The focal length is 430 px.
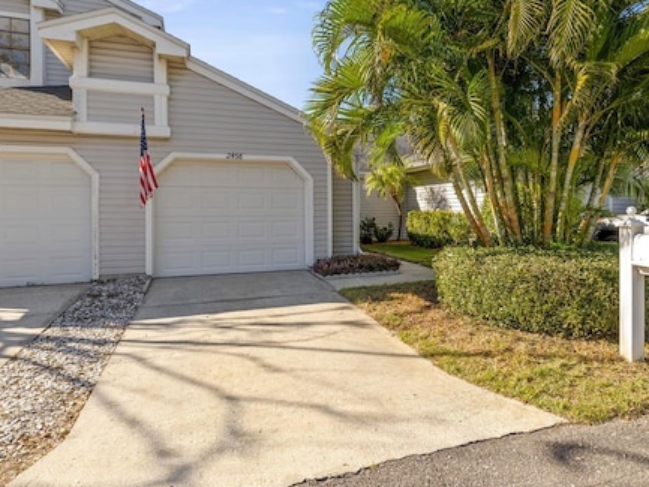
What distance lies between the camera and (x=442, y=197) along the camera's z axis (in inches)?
519

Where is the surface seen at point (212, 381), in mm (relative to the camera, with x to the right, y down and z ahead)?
(-932, 1158, 3847)

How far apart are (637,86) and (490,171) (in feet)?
6.08

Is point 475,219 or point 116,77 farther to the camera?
point 116,77

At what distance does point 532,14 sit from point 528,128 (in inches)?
60.6

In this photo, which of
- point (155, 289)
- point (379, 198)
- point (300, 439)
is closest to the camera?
point (300, 439)

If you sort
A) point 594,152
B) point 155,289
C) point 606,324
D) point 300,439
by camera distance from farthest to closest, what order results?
1. point 155,289
2. point 594,152
3. point 606,324
4. point 300,439

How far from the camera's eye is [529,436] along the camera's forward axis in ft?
8.93

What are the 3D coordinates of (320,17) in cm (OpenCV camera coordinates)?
(-4, -283, 522)

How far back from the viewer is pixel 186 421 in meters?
3.19

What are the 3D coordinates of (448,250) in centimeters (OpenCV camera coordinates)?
(172, 10, 576)

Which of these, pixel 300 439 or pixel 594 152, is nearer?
pixel 300 439

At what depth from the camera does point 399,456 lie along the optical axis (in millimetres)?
2612

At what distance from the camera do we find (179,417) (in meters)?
3.26

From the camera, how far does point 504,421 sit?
2913mm

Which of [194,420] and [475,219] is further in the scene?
[475,219]

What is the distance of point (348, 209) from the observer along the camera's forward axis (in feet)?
31.2

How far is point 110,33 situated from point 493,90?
6.72 metres

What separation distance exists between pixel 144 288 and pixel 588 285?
21.3ft

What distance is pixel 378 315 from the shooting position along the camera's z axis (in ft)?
18.4

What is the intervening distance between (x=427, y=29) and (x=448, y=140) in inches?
52.0

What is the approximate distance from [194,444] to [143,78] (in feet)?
23.5

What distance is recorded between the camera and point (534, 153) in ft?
16.8
